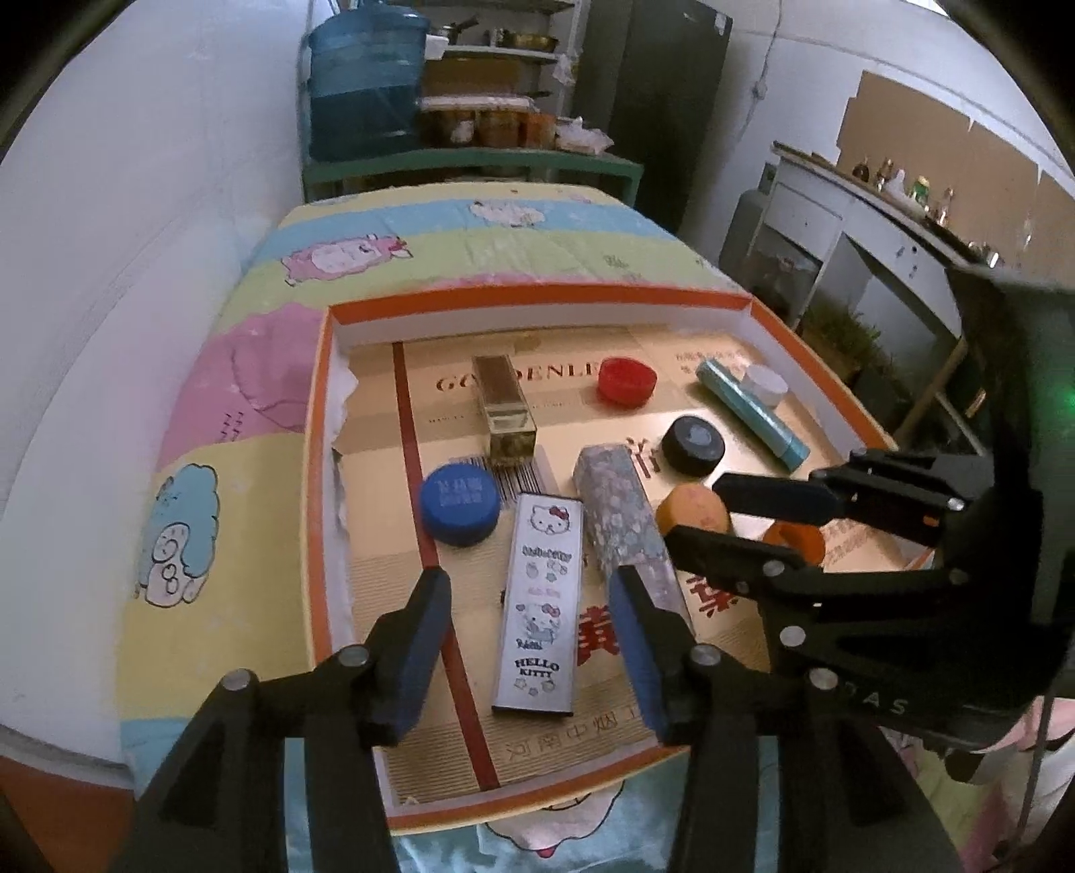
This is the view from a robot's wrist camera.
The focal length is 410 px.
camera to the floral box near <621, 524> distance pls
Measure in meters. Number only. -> 0.139
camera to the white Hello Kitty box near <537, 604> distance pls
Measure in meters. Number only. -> 0.126
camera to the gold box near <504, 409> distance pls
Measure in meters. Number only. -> 0.161
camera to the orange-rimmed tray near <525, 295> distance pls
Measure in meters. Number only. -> 0.225
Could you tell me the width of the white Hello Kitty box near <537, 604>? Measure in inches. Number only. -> 1.0
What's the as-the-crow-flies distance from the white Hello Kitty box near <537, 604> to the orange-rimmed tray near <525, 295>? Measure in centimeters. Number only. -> 17.4
